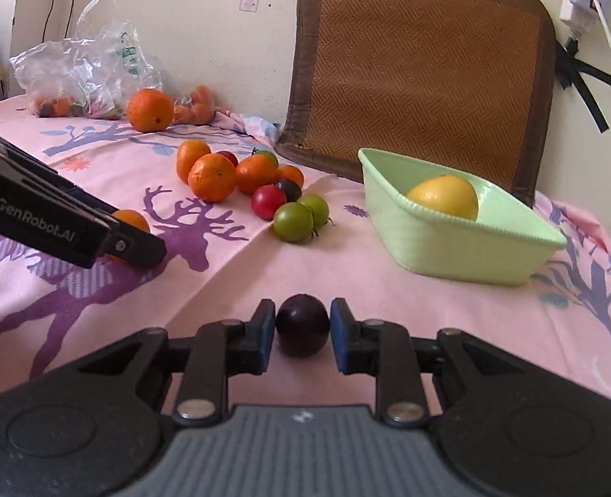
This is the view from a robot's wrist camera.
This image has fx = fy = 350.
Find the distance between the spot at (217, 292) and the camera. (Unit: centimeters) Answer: around 18.5 centimeters
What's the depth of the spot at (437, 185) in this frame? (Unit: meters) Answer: around 0.270 meters
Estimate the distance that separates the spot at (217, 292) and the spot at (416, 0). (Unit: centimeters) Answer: around 45.7 centimeters
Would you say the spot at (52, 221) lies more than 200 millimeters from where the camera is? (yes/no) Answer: no
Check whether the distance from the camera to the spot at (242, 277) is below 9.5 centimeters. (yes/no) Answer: no
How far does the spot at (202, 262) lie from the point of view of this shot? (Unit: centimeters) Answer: around 21.0 centimeters
